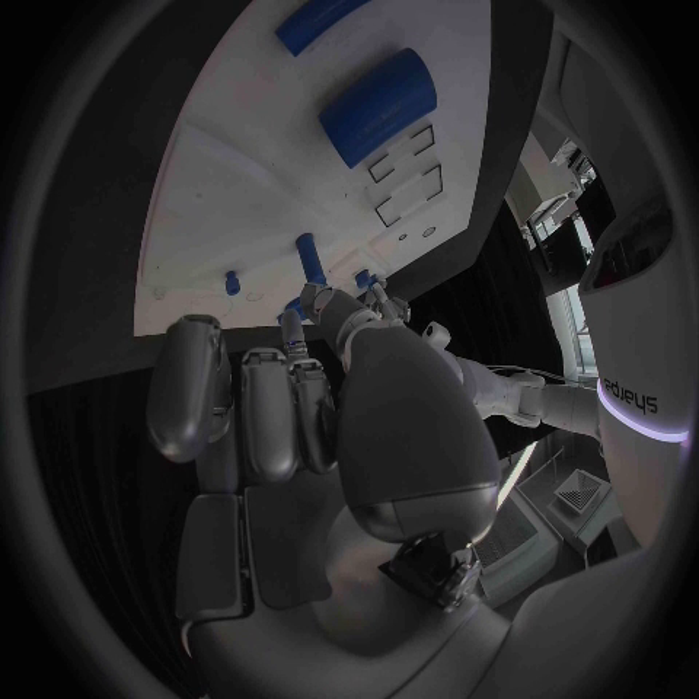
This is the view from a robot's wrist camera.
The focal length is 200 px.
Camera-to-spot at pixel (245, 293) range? Estimated at 21.8 centimeters.
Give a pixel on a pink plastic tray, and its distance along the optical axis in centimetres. I can't spot any pink plastic tray.
